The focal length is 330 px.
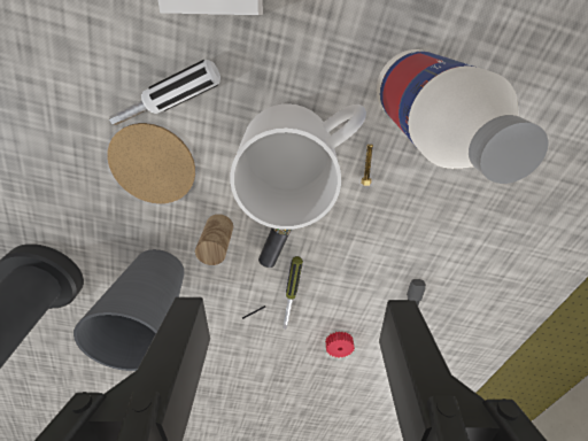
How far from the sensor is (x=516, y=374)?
158.2 centimetres

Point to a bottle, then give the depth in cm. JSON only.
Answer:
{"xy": [461, 115], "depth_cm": 17.5}

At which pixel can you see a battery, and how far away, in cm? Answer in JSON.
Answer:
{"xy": [273, 247], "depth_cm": 36.9}

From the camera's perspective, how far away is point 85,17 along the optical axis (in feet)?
0.892

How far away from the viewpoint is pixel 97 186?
353 mm

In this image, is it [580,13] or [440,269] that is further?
[440,269]

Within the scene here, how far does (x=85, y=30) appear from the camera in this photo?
277 mm

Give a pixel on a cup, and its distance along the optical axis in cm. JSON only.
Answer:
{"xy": [136, 301], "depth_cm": 31.6}

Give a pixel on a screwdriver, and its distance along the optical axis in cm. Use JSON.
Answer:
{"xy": [172, 91], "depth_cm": 28.2}

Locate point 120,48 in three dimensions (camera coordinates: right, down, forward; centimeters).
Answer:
(-14.8, -14.6, 28.4)

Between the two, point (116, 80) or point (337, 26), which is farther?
point (116, 80)

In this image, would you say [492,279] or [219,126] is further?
[492,279]

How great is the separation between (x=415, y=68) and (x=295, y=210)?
0.149 m

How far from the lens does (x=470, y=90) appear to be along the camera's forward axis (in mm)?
178

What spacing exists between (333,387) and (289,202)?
37.3 centimetres

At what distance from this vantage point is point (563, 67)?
11.44 inches

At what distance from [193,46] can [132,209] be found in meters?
0.185

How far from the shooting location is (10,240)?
39.1 cm

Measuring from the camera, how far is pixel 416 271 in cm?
41.5

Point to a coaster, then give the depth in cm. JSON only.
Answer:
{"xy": [151, 163], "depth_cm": 33.5}

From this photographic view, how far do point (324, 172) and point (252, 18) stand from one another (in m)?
0.146

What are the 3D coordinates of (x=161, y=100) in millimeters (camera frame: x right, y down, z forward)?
(-113, -103, 286)

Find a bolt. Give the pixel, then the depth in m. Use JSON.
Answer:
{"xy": [368, 167], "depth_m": 0.333}
